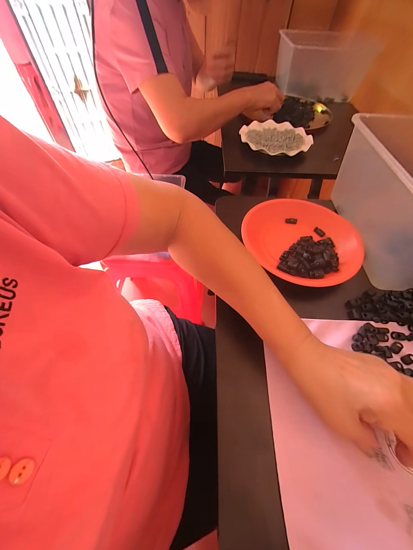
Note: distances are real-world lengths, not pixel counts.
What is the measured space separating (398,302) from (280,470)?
271mm

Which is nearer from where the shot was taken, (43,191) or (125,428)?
(43,191)

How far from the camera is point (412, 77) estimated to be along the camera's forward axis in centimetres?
62.3

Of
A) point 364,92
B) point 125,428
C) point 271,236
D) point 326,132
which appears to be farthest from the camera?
point 364,92

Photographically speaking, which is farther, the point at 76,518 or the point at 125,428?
the point at 125,428

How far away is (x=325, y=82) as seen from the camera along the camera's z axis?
0.815 meters

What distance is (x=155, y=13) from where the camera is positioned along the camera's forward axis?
0.497m

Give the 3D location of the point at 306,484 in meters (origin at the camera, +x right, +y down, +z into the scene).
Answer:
(0.094, 0.196, 0.202)

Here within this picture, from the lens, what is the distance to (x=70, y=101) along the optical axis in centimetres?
129.7

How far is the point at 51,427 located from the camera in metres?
0.148

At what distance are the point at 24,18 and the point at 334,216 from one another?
1.658 m

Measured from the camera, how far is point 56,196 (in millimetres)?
160

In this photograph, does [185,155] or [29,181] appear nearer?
[29,181]

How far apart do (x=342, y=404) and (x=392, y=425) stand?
35 mm

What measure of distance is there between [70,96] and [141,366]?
5.697ft

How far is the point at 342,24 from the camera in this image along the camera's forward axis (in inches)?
34.68

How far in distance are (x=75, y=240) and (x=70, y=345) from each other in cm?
8.3

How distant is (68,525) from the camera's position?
0.136 m

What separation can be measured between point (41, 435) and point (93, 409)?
0.032 m

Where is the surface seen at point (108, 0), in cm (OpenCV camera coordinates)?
(-21.4, -60.1, 47.2)

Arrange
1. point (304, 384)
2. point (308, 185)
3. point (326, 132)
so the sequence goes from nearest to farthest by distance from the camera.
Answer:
point (304, 384) → point (308, 185) → point (326, 132)

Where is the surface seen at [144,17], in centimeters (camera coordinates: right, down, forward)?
(-13.4, -55.7, 46.5)

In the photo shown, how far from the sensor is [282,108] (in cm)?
72.5
